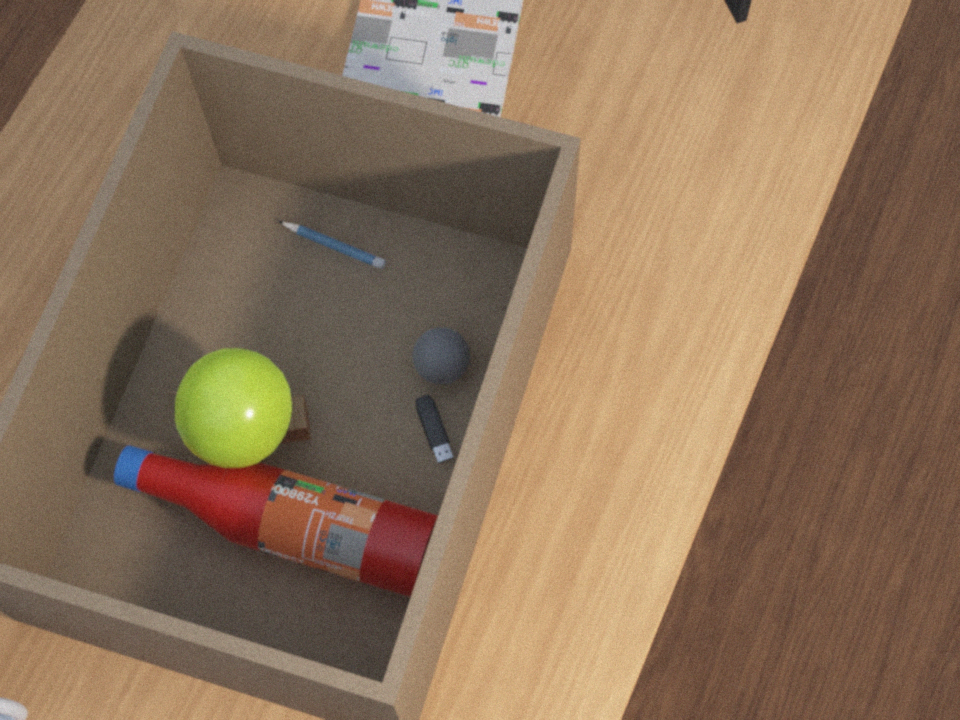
Distance of the bottle at (292, 516) from the lens? 105.1cm
Tell me how far into the scene the ball at (441, 355) sits, measured from the camera. 111.4cm
What's the distance to point (4, 198) from the camera position? 122.0cm
